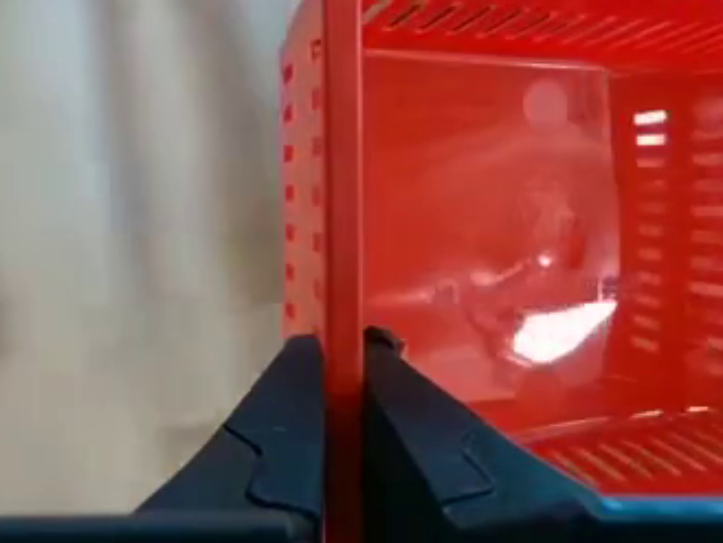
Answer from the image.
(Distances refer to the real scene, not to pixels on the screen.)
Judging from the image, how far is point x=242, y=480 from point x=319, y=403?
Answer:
2.0 centimetres
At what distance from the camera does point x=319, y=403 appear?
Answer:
8.3 centimetres
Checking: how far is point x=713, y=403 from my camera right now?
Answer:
25.2 centimetres
